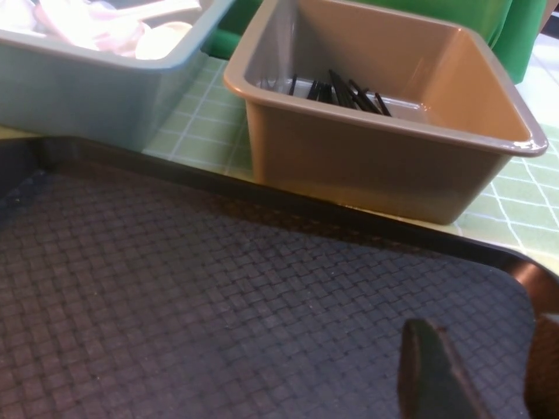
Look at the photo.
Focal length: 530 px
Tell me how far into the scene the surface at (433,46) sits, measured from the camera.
587 mm
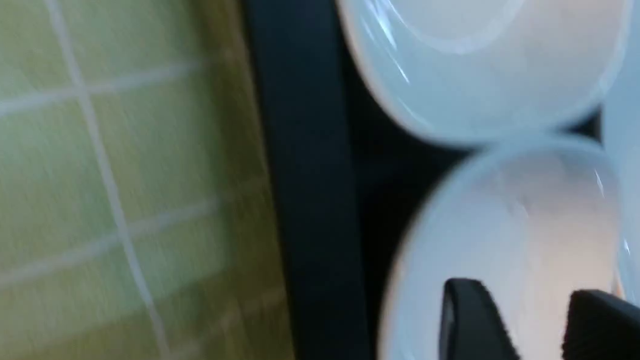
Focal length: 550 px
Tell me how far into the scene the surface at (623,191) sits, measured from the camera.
268 mm
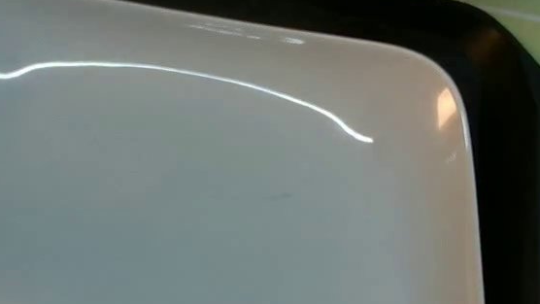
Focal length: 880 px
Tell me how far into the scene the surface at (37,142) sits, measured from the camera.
356 mm
